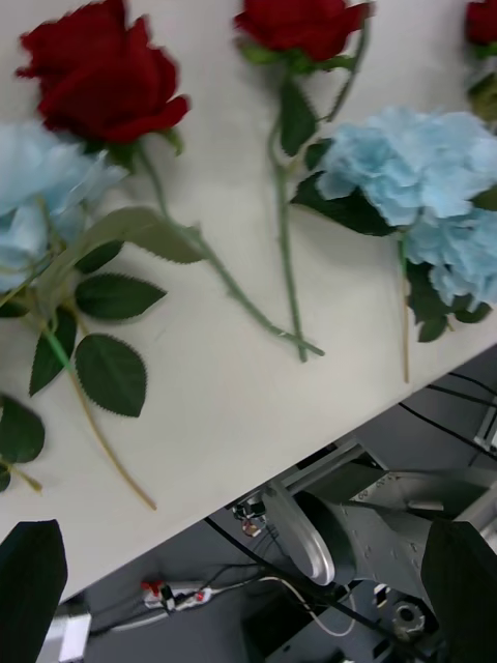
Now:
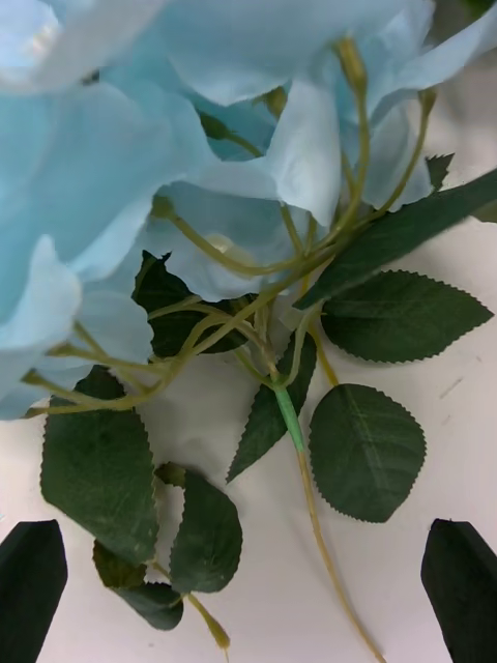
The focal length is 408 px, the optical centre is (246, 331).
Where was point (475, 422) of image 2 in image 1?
[178, 352]
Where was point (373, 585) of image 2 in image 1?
[137, 459]
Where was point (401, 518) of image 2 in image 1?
[146, 414]
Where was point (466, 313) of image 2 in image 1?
[152, 292]
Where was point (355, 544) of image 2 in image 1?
[121, 433]
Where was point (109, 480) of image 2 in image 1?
out of view
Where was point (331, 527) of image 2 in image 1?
[104, 424]
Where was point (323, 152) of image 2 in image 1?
[34, 229]
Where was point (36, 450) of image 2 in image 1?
out of view
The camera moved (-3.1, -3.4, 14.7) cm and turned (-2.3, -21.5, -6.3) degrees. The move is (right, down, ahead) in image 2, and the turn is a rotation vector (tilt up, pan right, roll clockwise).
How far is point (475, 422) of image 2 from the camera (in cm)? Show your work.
In image 1: (178, 352)
Lens distortion: small
Without the rotation = (178, 352) rotated by (2.3, 21.5, 6.3) degrees = (332, 336)
Parallax in x = 332 - 475 = -143 px
Pixels from centre = 332 - 246 = 86 px
Depth = (focal length × move right - pixels from centre × move ahead) / parallax = (408 × (-3.1) - 86 × 14.7) / (-143) = (-1264.8 - 1264.2) / (-143) = -2529 / (-143) = 17.7 cm
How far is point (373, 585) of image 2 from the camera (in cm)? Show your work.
In image 1: (137, 459)
Lens distortion: small
Without the rotation = (137, 459) rotated by (2.3, 21.5, 6.3) degrees = (281, 433)
Parallax in y = 433 - 585 = -152 px
Pixels from centre = 433 - 331 = 102 px
Depth = (focal length × move down - pixels from centre × move ahead) / parallax = (408 × (-3.4) - 102 × 14.7) / (-152) = (-1387.2 - 1499.4) / (-152) = -2886.6 / (-152) = 19.0 cm
